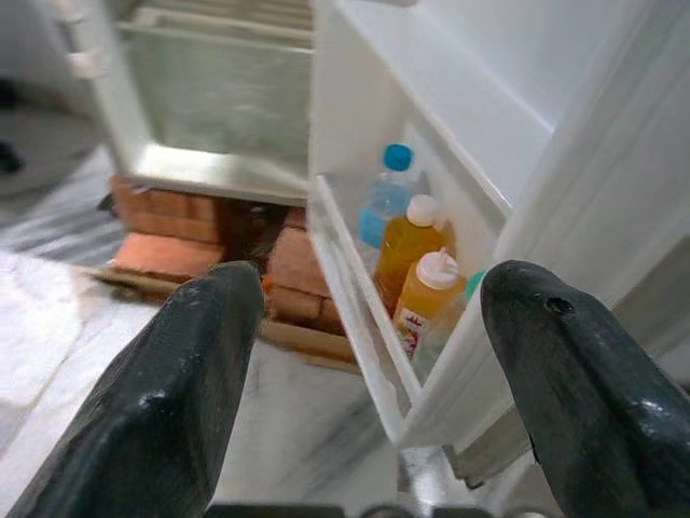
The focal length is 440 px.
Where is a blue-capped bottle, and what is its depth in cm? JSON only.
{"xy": [389, 194], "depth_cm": 46.4}
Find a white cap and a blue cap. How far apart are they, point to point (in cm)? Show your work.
White cap: at (423, 207), depth ≈ 42.1 cm
Blue cap: at (399, 155), depth ≈ 43.1 cm
Gap across the image ≈ 5.6 cm
Depth gap = 43.1 - 42.1 = 1.0 cm
Straight-line distance = √(gap across the image² + depth gap²) = √(5.6² + 1.0²) = 5.7 cm
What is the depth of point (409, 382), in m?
0.407
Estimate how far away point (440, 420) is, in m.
0.400
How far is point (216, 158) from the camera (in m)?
0.826
